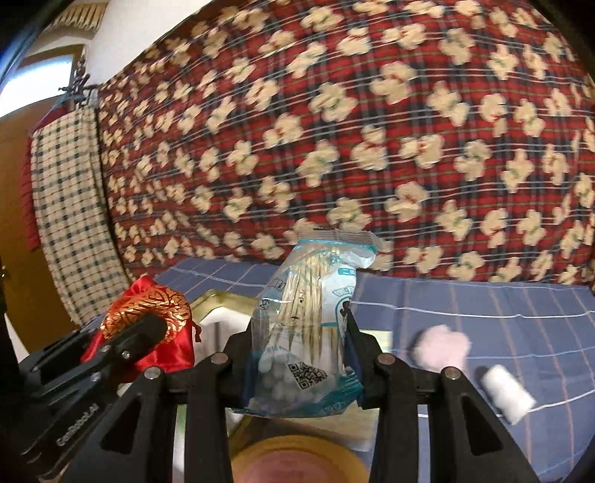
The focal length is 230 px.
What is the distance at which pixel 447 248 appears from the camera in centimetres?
37.1

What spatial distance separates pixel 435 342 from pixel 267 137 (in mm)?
425

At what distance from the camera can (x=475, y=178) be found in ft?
0.955

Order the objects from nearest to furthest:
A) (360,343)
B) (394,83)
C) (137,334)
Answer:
(360,343) < (137,334) < (394,83)

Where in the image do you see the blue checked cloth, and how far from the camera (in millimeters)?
[483,308], 292 millimeters

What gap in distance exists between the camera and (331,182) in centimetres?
38.8

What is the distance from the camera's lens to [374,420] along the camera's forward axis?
0.469 ft

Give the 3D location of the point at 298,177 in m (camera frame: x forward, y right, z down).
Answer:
(0.403, -0.004, -0.143)

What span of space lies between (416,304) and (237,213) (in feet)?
1.341

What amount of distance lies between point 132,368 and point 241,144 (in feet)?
1.404

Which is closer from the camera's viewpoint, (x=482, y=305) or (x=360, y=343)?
(x=360, y=343)

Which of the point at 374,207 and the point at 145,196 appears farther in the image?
the point at 145,196

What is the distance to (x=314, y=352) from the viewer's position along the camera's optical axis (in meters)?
0.085

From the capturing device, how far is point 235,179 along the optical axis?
17.76 inches

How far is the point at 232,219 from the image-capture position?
50.5cm

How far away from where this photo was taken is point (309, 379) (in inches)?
3.07

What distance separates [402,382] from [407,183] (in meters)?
0.357

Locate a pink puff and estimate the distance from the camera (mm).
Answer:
(442, 349), 215 mm

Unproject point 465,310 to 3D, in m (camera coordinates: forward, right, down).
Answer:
(0.302, 0.278, 0.091)
